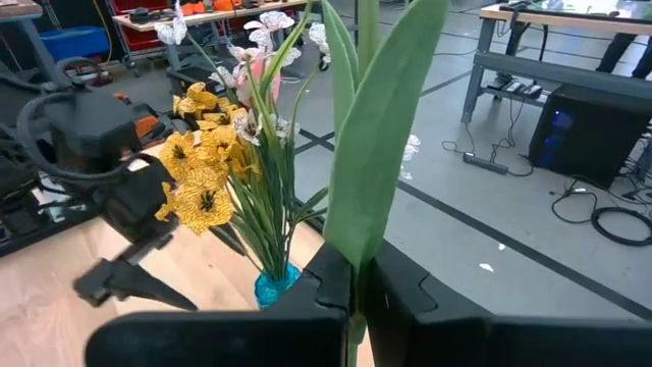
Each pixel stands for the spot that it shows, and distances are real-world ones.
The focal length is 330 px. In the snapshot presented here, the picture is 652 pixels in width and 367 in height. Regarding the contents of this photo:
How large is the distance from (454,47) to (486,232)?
361.7 centimetres

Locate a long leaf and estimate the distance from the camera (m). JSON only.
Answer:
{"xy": [385, 143], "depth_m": 0.079}

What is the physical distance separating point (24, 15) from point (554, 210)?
3.33 m

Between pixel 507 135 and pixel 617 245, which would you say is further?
pixel 507 135

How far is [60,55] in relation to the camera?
336.2 centimetres

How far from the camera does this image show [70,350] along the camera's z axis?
0.41 metres

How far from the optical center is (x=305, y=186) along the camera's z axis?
209.9cm

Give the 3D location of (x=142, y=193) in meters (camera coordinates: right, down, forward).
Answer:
(-0.174, 0.007, 0.306)

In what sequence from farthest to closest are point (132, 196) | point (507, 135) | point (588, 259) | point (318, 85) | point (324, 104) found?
1. point (318, 85)
2. point (324, 104)
3. point (507, 135)
4. point (588, 259)
5. point (132, 196)

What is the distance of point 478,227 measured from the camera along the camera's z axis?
1765 millimetres

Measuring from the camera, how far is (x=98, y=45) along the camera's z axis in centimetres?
360.6

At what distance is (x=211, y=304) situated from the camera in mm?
457

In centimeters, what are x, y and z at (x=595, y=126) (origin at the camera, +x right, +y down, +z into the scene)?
(156.7, -34.5, 189.7)

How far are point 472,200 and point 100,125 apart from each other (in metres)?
1.98

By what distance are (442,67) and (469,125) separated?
4.787 ft

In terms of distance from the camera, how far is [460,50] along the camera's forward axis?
14.281 ft

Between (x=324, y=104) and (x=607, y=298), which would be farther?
(x=324, y=104)

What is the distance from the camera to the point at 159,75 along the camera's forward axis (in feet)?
12.69
